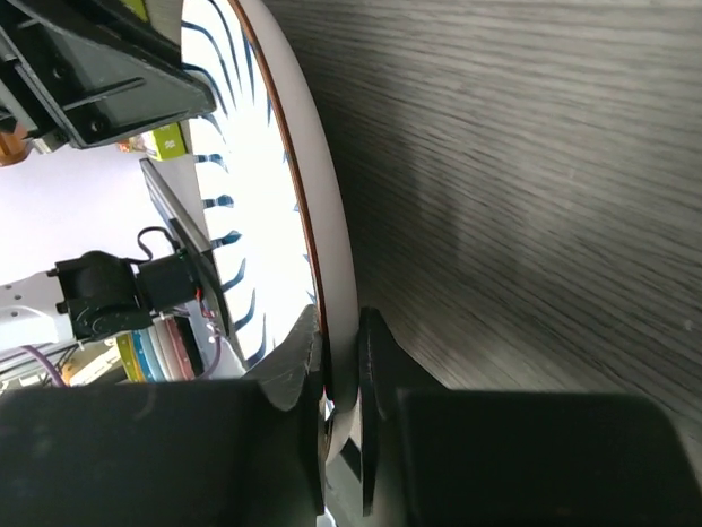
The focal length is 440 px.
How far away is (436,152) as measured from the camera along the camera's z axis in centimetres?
11.7

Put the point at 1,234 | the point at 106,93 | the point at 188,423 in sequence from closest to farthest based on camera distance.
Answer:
the point at 188,423
the point at 106,93
the point at 1,234

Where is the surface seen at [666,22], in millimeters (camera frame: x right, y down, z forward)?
(47, -36, 65)

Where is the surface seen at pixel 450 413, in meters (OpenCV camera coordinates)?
(0.007, 0.011, 0.033)

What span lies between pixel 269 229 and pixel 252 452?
174mm

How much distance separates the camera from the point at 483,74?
9.6cm

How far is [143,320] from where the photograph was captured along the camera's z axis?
49.6cm

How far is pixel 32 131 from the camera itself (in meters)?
0.23

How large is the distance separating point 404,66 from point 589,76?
52mm

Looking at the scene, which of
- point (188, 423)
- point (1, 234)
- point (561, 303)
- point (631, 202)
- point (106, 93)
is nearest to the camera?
point (188, 423)

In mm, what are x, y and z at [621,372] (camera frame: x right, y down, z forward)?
(56, 23, 91)

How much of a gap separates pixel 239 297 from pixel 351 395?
179mm

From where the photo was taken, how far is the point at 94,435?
32 millimetres

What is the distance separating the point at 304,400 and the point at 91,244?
0.84 metres

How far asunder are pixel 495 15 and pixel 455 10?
0.038 feet

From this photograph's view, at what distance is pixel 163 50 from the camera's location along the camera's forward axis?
23.3 cm

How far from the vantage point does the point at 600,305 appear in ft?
0.30

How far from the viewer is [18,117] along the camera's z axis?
23.2cm

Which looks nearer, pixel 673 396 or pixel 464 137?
pixel 673 396

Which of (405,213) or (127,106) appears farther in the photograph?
(127,106)

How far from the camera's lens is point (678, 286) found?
7.6 centimetres

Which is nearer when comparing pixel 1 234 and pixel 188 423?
pixel 188 423

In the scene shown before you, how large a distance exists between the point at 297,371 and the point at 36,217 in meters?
0.80
